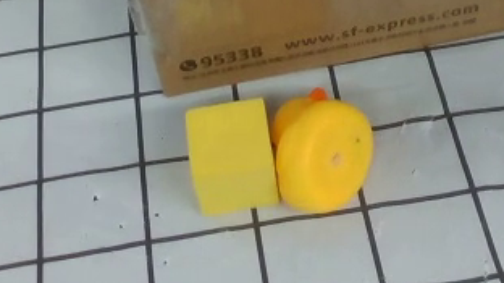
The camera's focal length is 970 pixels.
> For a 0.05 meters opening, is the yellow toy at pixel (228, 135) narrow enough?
yes
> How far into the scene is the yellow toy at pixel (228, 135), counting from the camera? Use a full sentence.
In this image, the depth of the yellow toy at pixel (228, 135) is roughly 0.42 meters.
